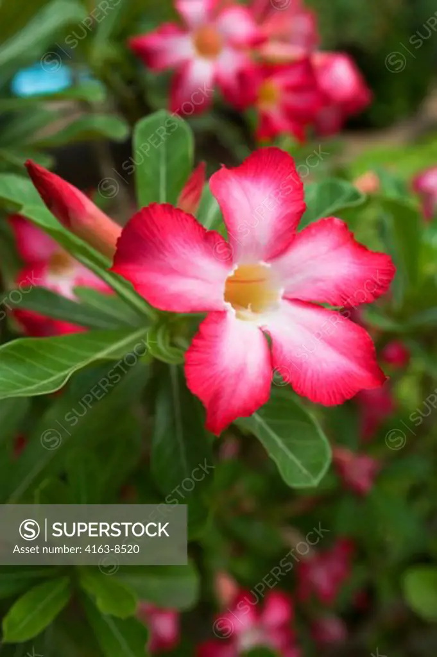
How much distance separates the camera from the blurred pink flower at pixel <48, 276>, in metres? Roughly 0.316 metres from the viewpoint.
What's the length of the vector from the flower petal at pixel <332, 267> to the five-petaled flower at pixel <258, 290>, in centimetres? About 1.9 centimetres.
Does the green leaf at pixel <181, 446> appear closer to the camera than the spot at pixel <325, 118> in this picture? Yes.
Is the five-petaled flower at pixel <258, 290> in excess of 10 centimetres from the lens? Yes.
